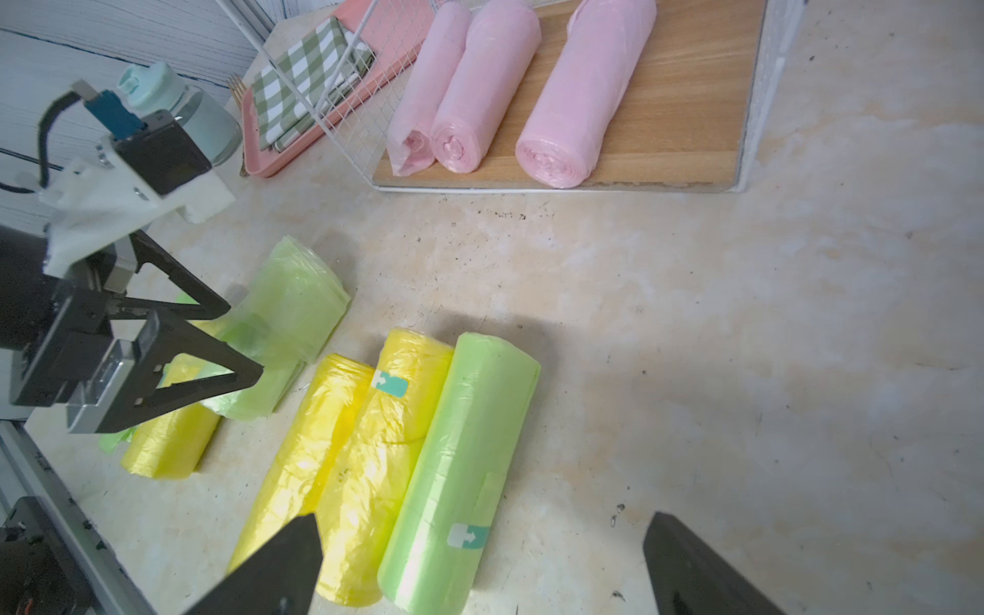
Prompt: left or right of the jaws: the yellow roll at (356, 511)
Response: left

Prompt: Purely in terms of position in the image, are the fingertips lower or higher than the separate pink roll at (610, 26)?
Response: lower

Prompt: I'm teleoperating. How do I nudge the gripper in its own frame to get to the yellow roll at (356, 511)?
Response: 6.9 cm left / 7.4 cm down / 5.8 cm forward

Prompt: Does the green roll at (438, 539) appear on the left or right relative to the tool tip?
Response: left

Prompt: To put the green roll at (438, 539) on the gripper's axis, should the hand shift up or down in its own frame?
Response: down

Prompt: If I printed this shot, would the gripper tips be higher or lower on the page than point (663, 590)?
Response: higher

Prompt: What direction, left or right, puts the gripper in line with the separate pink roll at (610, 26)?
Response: right

